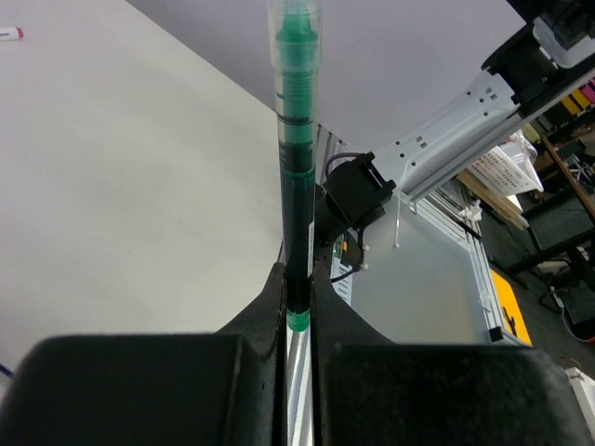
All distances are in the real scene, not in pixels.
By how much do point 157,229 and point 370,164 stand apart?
0.894 ft

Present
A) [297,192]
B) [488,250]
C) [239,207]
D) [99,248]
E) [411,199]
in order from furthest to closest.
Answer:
[488,250], [411,199], [239,207], [99,248], [297,192]

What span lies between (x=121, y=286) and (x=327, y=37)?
0.561m

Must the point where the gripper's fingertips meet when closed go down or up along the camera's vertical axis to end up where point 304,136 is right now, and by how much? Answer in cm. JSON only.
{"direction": "up", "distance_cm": 4.0}

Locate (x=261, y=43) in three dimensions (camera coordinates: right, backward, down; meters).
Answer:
(-0.079, -0.693, -0.347)

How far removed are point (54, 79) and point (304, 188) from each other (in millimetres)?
480

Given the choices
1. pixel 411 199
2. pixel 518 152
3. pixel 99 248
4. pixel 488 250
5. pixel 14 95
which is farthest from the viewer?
pixel 488 250

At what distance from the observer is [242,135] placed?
0.608 metres

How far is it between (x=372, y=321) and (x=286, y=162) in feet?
1.649

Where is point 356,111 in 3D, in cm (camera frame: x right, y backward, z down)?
(11.3, -76.7, -23.7)

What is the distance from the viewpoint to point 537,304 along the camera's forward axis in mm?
3345

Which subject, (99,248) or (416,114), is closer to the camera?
(99,248)

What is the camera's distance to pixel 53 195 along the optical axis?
1.180 feet

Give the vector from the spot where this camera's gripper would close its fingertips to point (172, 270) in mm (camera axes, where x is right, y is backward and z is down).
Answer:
(-141, -248, 32)

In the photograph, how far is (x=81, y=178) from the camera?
38.8cm

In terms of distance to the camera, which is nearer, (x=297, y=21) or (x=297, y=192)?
(x=297, y=21)

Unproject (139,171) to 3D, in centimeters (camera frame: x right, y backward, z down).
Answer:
(-19.8, -44.0, -6.5)

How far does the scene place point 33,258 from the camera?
1.049ft

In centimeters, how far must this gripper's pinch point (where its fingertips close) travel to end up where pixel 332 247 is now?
42.5

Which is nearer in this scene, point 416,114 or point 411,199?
point 416,114

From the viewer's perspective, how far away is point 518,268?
340.2 centimetres

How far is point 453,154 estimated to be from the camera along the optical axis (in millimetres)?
790

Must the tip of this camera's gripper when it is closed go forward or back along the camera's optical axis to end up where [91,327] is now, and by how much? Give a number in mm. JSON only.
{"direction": "forward", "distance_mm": 169}

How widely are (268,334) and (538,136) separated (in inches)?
193.25

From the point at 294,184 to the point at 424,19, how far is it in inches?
26.02

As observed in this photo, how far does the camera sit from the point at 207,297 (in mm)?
405

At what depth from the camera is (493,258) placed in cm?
329.5
